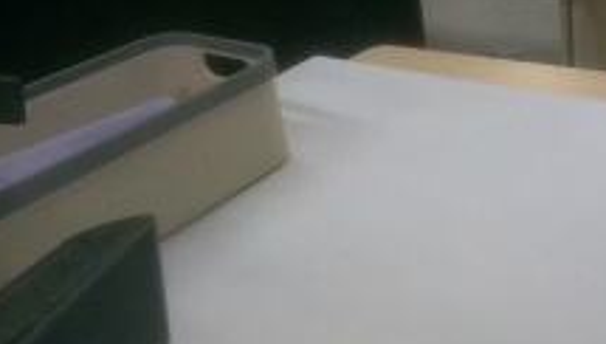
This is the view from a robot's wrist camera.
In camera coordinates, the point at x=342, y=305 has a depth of 34.2 centimeters.
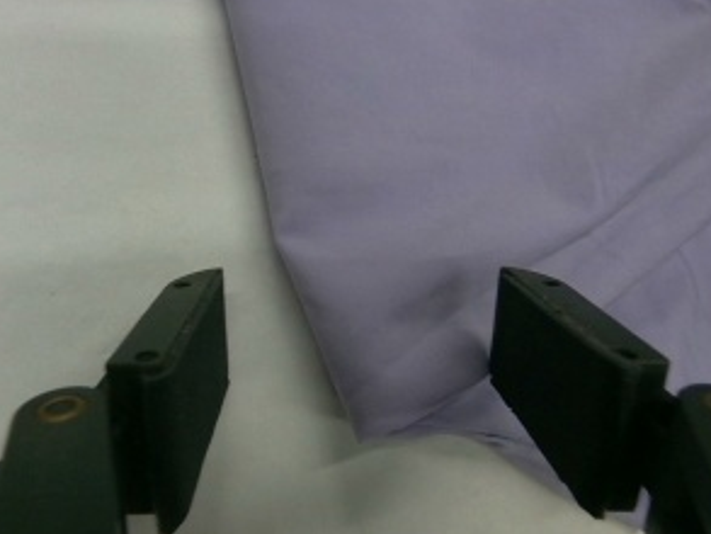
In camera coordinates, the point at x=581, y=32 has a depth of 14.3 centimeters.
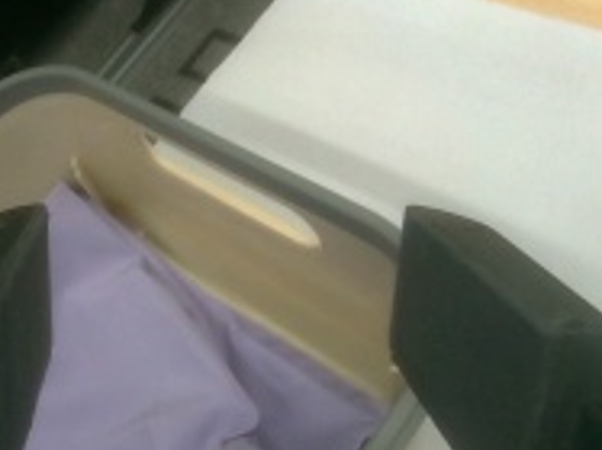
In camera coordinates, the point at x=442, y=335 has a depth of 9.5 centimeters.
